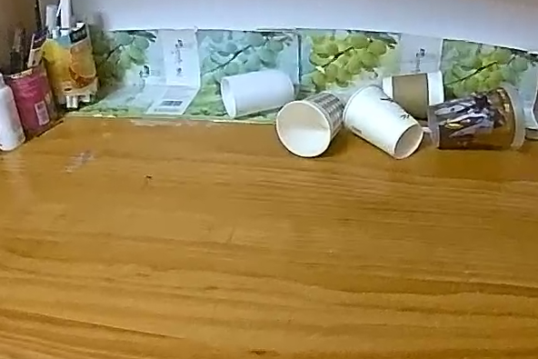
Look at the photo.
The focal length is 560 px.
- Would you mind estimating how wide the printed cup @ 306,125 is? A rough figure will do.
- 3 in
